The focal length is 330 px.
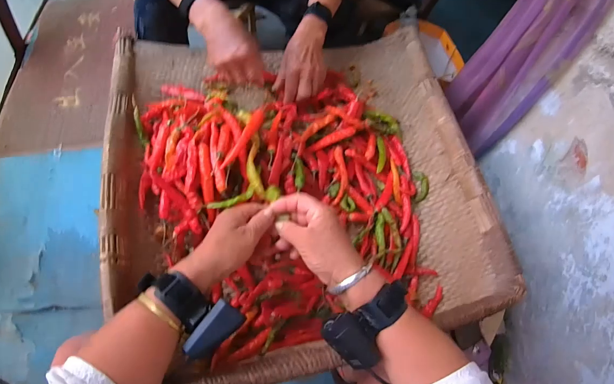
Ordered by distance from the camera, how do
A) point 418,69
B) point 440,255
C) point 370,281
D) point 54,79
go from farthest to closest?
1. point 54,79
2. point 418,69
3. point 440,255
4. point 370,281

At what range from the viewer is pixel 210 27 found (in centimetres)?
45.8

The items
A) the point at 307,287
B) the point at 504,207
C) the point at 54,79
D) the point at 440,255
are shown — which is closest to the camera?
the point at 307,287

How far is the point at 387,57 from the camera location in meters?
0.688

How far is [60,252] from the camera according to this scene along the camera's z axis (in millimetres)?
659

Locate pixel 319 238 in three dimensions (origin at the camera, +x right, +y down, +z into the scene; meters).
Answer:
(0.014, 0.049, 0.347)

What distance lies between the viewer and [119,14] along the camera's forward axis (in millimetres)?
1027

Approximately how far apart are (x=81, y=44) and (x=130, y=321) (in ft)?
3.768

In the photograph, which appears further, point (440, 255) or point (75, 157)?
point (75, 157)

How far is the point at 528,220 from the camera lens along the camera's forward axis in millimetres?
658

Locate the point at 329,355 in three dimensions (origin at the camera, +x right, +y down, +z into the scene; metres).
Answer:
(0.028, 0.187, 0.349)

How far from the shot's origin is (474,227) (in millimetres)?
500

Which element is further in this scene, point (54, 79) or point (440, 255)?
point (54, 79)

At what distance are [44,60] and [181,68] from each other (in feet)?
2.576

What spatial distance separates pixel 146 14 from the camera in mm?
522

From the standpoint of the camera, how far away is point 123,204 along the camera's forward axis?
0.385 m

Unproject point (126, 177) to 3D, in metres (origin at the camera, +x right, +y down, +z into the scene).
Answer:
(-0.249, -0.017, 0.412)

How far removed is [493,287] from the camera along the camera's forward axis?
45.6 cm

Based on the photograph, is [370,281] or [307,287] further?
[307,287]

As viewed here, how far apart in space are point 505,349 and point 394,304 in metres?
0.679

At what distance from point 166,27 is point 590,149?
877 millimetres

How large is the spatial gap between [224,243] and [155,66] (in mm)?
420

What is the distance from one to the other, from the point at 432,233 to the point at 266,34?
0.898 metres
